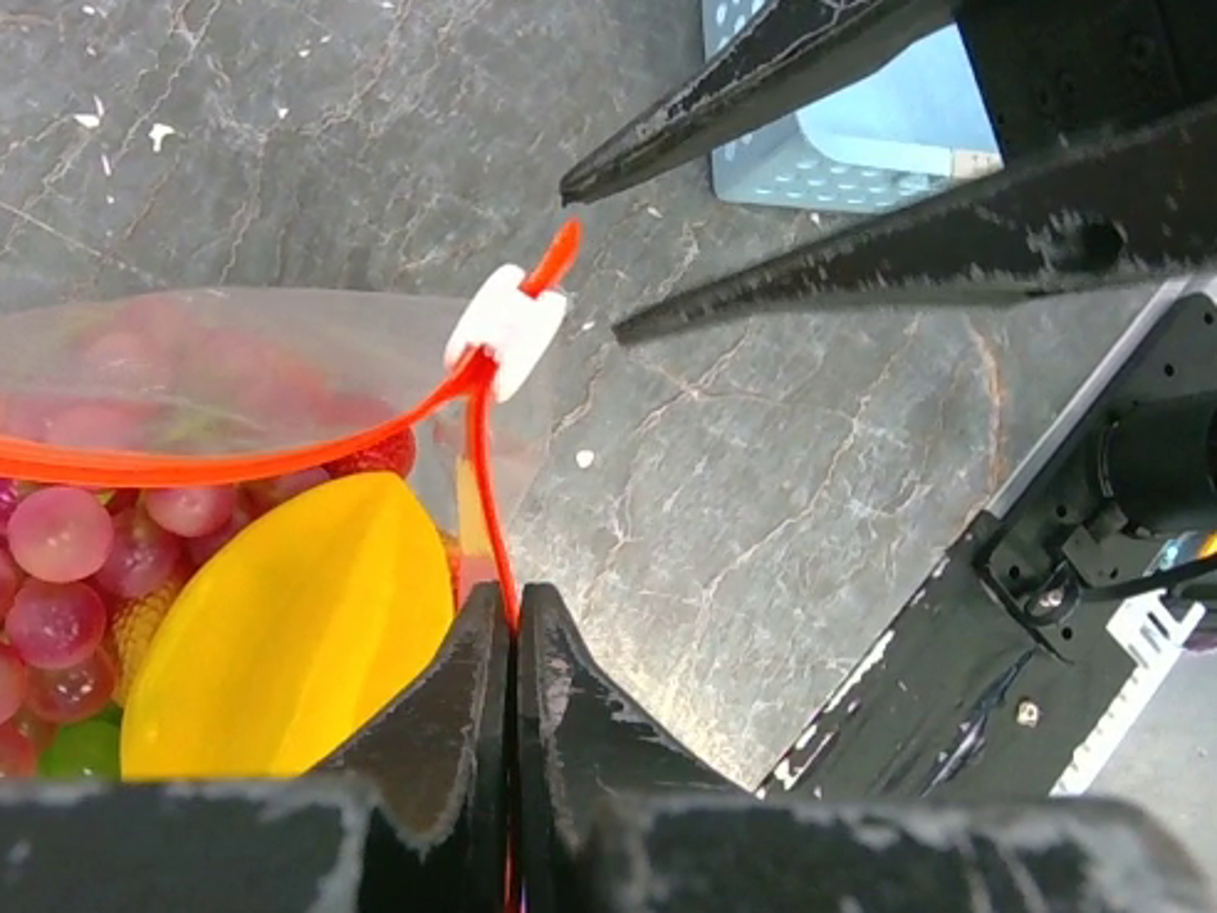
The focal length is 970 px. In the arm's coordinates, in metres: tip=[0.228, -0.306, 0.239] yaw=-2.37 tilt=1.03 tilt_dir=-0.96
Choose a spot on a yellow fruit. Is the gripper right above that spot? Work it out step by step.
Yellow fruit: at (312, 617)
Spot straight below the gripper: (363, 605)
Offset right in the picture ~ -0.028 m
Offset up in the picture ~ -0.003 m
Picture right, in the arm's axes = (cos(yaw), sin(yaw)) = (cos(-2.37), sin(-2.37)) = (-0.717, -0.697)
Picture up, in the arm's axes = (-sin(yaw), cos(yaw)) = (0.697, -0.717)
Move = offset right * picture right + offset up * picture up = -0.028 * (-0.717, -0.697) + (-0.003) * (0.697, -0.717) = (0.018, 0.022) m
Goal = tip + move = (0.228, -0.306) + (0.018, 0.022) = (0.246, -0.284) m
Length of the move = sqrt(0.018**2 + 0.022**2) = 0.028 m
Lined up (within 0.02 m)? 0.028 >= 0.02, so no
